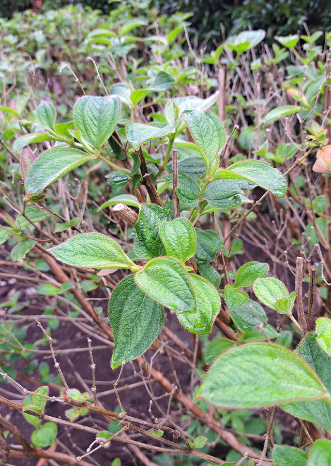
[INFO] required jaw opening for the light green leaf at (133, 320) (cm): 4.0
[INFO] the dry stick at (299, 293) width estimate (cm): 0.5
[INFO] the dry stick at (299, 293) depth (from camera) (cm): 27.4
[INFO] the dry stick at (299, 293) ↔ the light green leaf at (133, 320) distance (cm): 13.1
